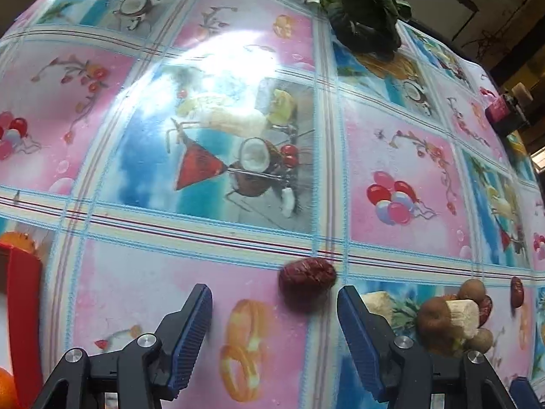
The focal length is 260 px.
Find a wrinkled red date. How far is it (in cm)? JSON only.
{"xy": [306, 278], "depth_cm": 12.8}
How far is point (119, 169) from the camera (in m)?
0.14
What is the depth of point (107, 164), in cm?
13.5
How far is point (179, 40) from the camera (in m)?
0.17
